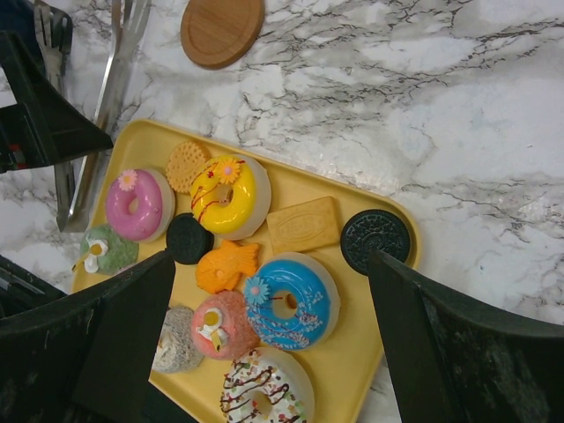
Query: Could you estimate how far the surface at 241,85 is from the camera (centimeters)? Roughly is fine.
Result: 31
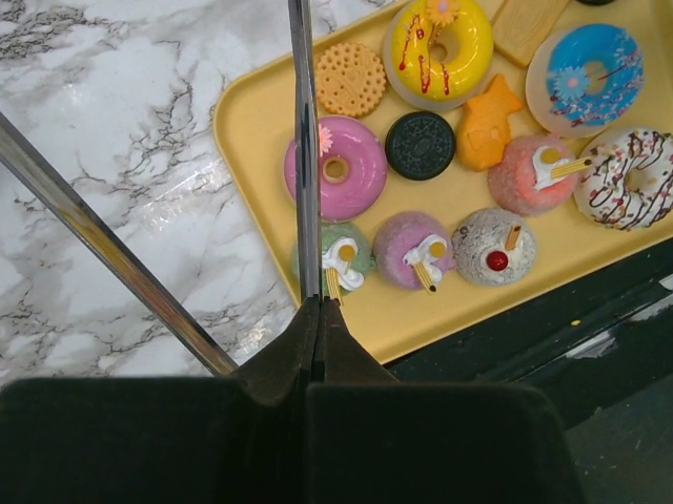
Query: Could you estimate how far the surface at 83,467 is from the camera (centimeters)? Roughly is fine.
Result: 3
